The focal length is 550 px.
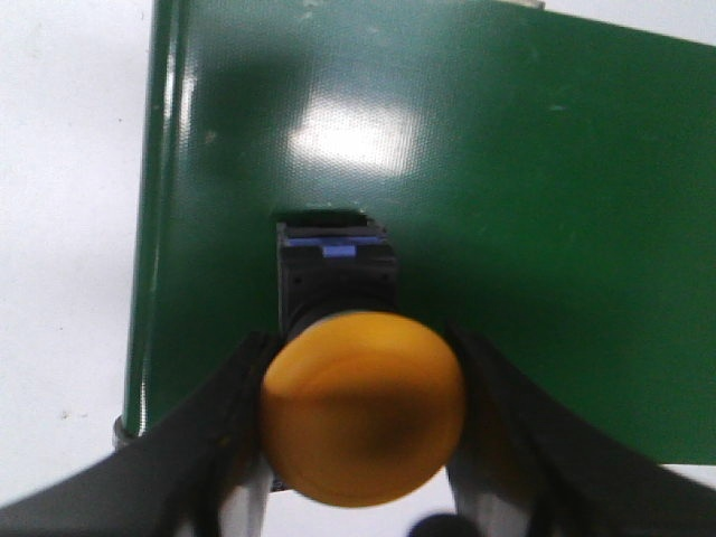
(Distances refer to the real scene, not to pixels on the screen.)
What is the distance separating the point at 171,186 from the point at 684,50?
0.537 feet

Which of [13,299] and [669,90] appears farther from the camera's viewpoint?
[13,299]

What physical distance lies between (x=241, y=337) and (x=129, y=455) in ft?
0.325

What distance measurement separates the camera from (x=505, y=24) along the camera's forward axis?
0.164 m

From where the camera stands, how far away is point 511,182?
6.89 inches

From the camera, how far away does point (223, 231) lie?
163 millimetres

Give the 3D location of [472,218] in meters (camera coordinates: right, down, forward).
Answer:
(0.036, -0.008, 0.176)

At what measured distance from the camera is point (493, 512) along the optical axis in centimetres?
8.9

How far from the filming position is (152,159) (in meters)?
0.161

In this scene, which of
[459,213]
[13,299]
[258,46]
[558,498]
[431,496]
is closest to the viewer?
[558,498]

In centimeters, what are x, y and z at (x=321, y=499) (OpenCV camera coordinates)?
(-0.7, 4.5, 9.7)

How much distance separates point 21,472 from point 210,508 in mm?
224

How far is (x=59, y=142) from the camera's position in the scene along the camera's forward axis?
8.49 inches

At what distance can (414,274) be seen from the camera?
0.177 metres

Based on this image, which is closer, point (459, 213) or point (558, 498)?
point (558, 498)

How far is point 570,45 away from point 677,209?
0.222 feet

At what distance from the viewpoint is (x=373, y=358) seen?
9.6cm

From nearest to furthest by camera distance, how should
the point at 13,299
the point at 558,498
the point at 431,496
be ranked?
the point at 558,498, the point at 13,299, the point at 431,496

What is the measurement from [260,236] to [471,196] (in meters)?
0.067

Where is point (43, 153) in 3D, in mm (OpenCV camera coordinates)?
(-123, -35, 215)

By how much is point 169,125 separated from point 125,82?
0.074 metres

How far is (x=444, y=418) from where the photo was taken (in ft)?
0.326
